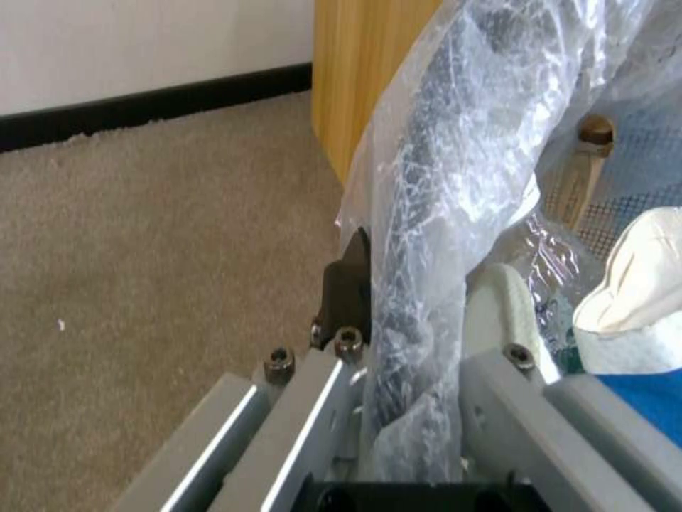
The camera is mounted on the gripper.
In this image, is point (574, 448) over 3.6 cm away from the camera? Return a boolean.
True
In this image, is point (19, 351) over 20 cm away from the camera? Return a boolean.
True
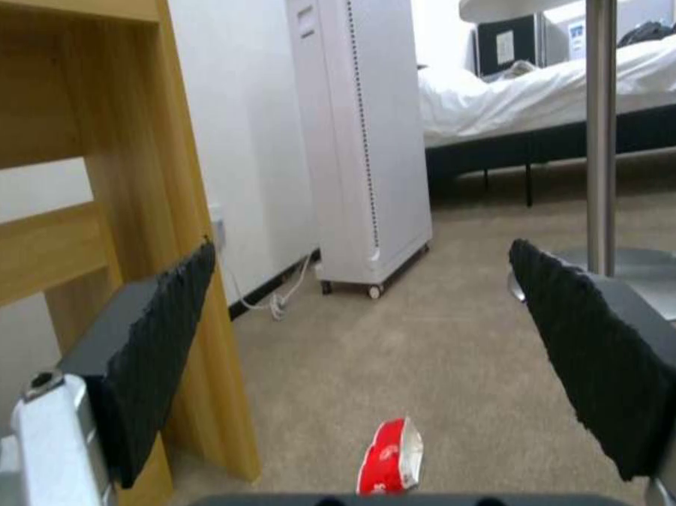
In this image, is point (437, 98) over 100 cm away from the camera? Return a boolean.
True
In this image, is point (276, 27) over 80 cm away from the camera? Return a boolean.
True
